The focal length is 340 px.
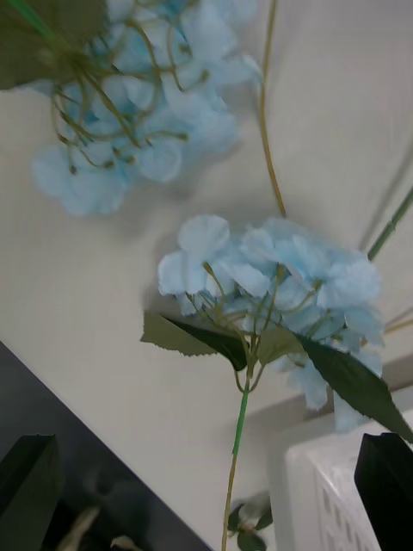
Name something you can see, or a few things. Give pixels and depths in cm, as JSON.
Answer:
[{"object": "slotted basket wall", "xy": [323, 499], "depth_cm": 31.1}]

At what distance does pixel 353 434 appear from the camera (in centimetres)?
28.3

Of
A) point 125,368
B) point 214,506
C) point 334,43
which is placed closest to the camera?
point 334,43

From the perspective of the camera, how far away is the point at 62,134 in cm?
24.3

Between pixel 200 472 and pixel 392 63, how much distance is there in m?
0.416

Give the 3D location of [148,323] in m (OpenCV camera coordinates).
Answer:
(-0.047, 0.041, 0.295)

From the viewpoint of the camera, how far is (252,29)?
20.2 cm

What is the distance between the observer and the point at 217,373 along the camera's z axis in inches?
12.58

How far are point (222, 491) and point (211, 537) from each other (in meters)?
0.102

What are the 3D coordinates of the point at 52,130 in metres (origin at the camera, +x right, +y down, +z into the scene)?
(-0.108, -0.106, 0.244)

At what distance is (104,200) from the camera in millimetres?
235

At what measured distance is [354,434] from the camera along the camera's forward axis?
0.933 feet

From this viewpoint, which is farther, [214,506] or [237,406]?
[214,506]

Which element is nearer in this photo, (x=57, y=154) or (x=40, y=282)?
(x=57, y=154)

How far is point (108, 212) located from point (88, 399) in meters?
0.220

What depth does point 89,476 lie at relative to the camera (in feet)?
1.361

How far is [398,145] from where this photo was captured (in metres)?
0.218

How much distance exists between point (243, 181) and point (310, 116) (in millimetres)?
59
